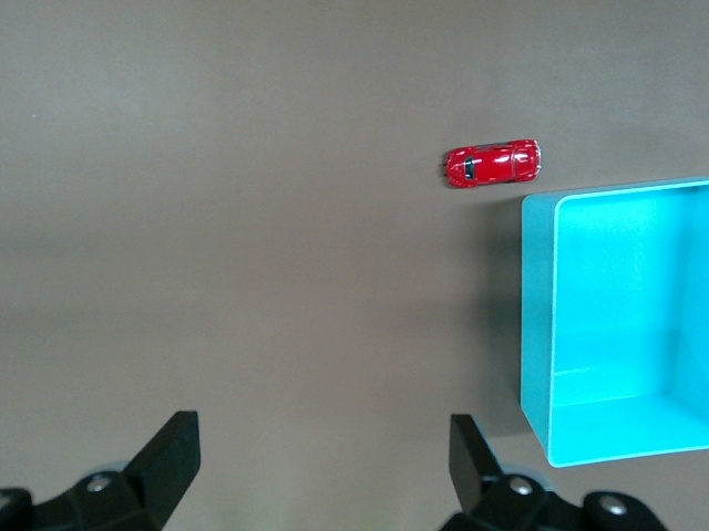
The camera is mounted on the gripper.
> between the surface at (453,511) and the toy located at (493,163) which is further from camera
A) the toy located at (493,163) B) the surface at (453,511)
B)
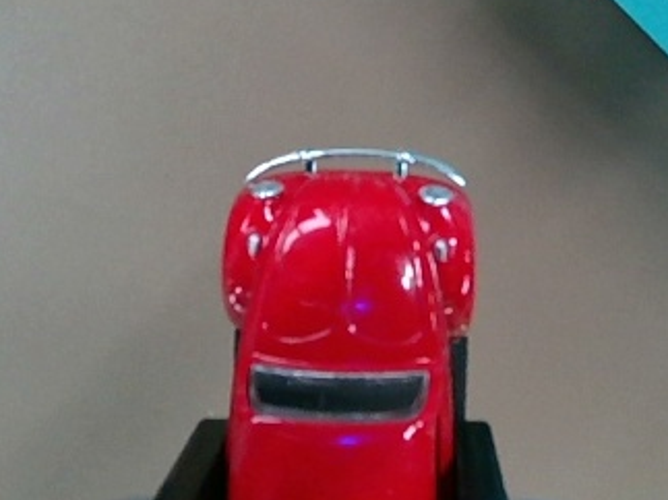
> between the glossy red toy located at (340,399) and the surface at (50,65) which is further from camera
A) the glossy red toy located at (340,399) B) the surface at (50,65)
B)
